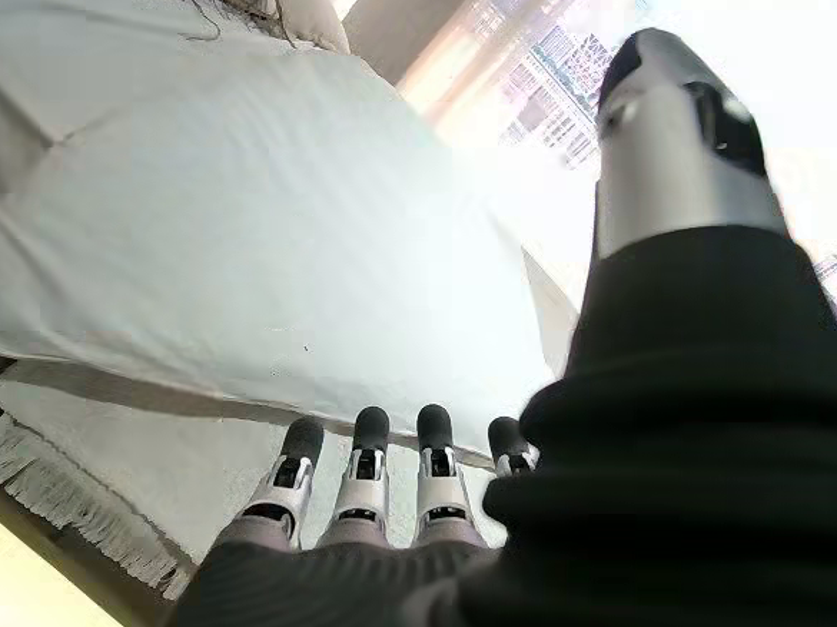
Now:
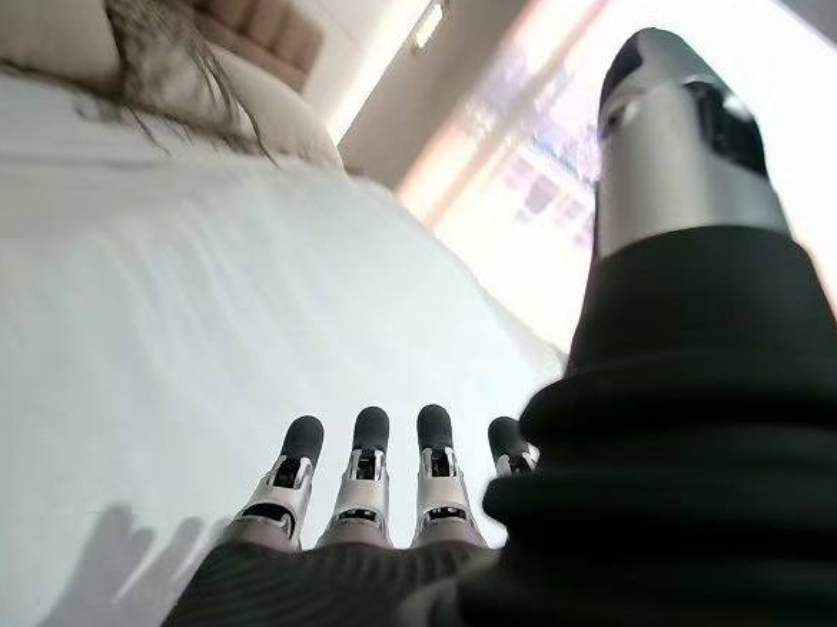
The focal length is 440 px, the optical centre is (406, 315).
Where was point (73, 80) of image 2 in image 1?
out of view
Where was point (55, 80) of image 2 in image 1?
out of view
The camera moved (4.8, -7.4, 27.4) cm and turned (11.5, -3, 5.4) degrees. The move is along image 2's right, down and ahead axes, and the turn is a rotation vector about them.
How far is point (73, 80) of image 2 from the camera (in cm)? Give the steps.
Match in image 1: out of view, so can't triangulate
Depth: about 85.7 cm
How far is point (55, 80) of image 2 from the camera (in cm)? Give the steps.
Match in image 1: out of view, so can't triangulate
Depth: about 83.0 cm
